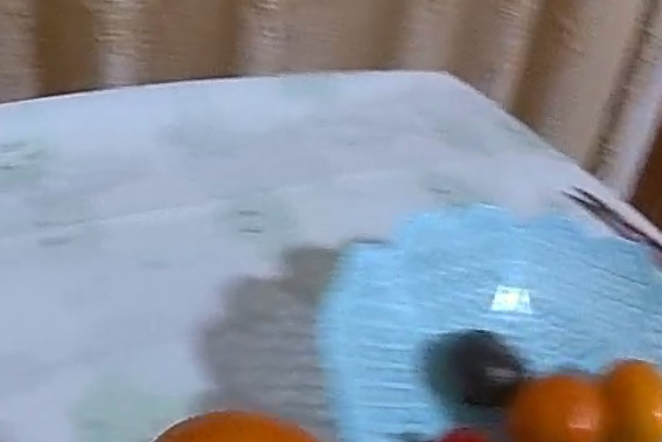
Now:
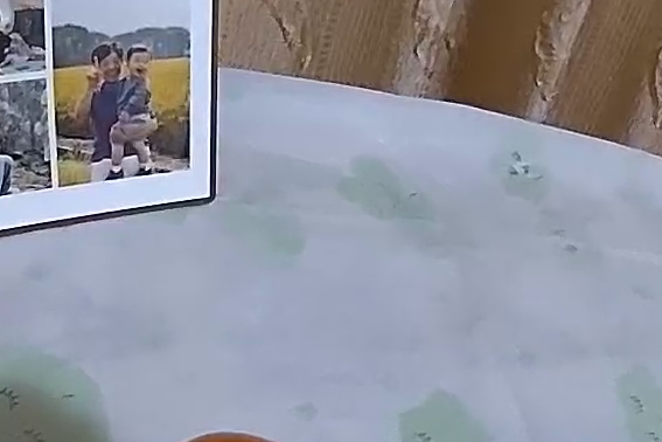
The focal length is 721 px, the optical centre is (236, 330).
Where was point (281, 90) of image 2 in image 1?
out of view
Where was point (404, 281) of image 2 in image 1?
out of view
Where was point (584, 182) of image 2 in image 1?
[106, 145]
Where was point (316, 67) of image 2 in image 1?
out of view
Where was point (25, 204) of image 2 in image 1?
out of view
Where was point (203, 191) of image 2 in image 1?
out of view
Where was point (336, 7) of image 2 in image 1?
out of view
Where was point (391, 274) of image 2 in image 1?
out of view
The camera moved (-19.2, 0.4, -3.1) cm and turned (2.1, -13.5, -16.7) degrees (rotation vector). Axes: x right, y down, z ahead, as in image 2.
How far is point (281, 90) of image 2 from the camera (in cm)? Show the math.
In image 1: out of view, so can't triangulate
Depth ≈ 42.3 cm
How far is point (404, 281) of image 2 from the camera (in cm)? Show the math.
In image 1: out of view, so can't triangulate
Depth ≈ 34.5 cm
